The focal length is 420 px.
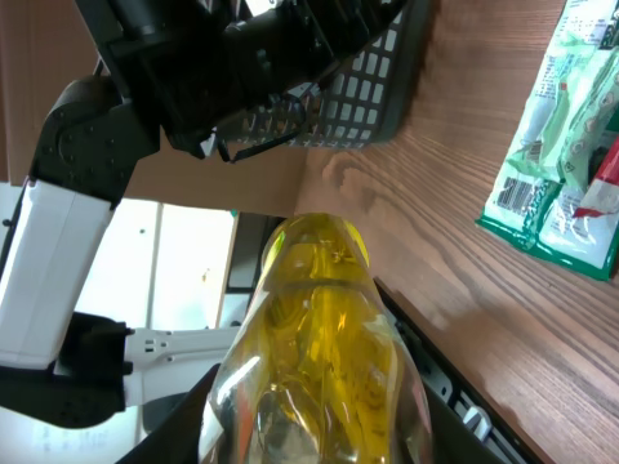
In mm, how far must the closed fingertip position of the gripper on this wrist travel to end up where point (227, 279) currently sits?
2318

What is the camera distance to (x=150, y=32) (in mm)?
249

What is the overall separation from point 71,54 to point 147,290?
7.449 feet

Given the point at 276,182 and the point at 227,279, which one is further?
the point at 227,279

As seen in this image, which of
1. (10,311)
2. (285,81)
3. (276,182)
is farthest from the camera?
(276,182)

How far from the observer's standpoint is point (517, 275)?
16.56 inches

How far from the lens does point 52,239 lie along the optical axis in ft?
0.968

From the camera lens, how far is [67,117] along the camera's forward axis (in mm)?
259

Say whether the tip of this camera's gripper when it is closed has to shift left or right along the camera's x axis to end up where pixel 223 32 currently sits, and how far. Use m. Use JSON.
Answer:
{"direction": "left", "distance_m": 0.058}

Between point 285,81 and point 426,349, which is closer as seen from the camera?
point 285,81

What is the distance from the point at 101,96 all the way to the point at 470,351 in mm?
440

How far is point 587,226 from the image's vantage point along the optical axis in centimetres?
34.0

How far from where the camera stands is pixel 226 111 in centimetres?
28.4

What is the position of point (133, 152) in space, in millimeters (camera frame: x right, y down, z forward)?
(-114, -52, 273)

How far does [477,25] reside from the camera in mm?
494

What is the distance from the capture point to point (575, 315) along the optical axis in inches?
14.21

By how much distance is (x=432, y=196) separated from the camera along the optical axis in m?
0.551

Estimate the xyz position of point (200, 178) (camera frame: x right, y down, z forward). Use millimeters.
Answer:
(-238, -117, 921)

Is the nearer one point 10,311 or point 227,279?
point 10,311

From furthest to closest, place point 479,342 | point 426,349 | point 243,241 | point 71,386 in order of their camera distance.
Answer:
1. point 243,241
2. point 426,349
3. point 479,342
4. point 71,386

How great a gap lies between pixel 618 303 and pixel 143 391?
1.380 ft

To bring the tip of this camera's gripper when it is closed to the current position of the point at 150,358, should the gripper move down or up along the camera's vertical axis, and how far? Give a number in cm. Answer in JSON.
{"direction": "down", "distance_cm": 9.0}

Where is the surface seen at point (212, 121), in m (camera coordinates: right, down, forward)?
(-0.065, -0.074, 0.283)

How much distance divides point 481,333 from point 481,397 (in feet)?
0.228

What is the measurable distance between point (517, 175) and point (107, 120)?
361 mm

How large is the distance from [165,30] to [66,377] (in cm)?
29.9

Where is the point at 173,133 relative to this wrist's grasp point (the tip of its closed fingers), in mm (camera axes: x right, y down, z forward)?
(-93, -102, 190)
